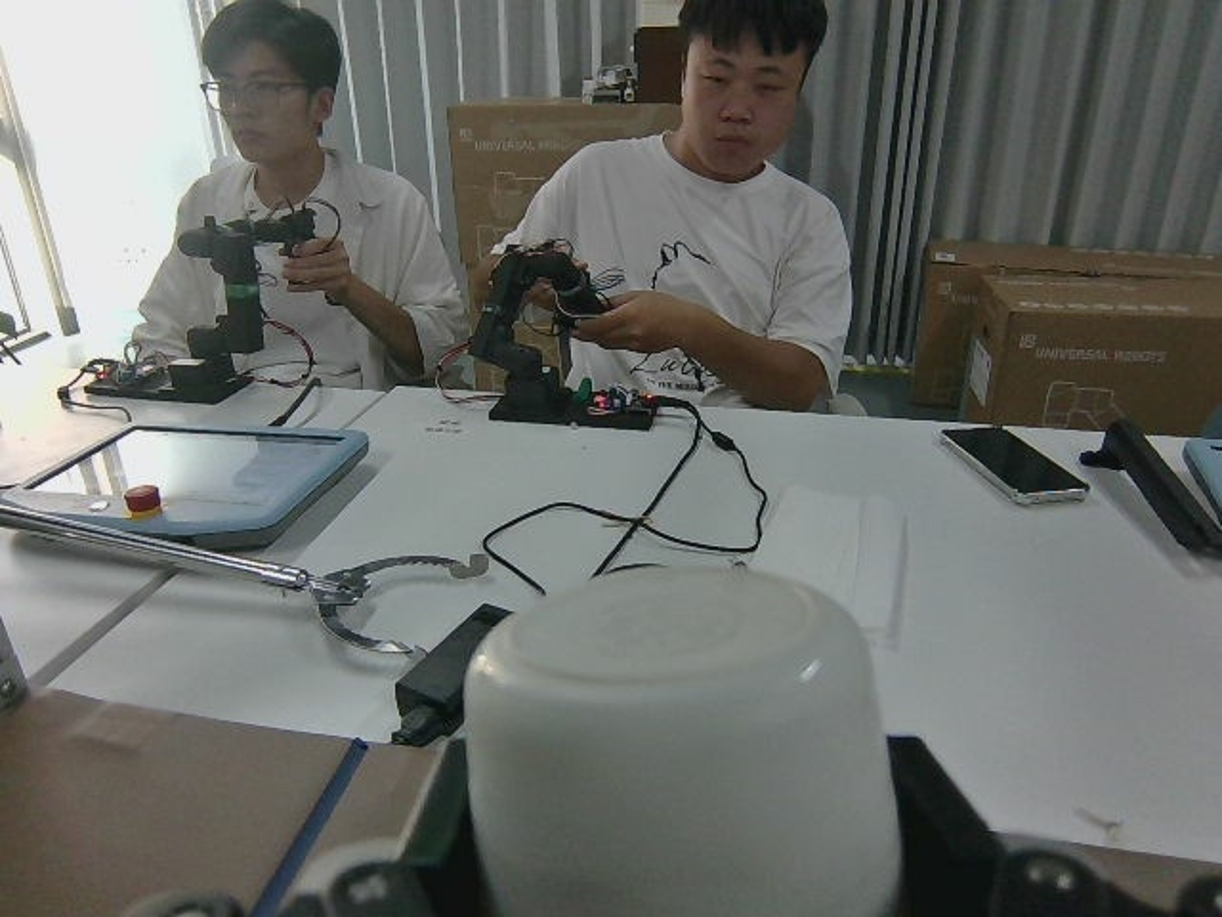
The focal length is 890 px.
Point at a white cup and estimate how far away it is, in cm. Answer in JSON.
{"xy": [676, 744], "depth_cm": 10.5}
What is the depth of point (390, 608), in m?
0.73
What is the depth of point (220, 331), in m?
1.14
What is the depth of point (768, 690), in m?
0.11
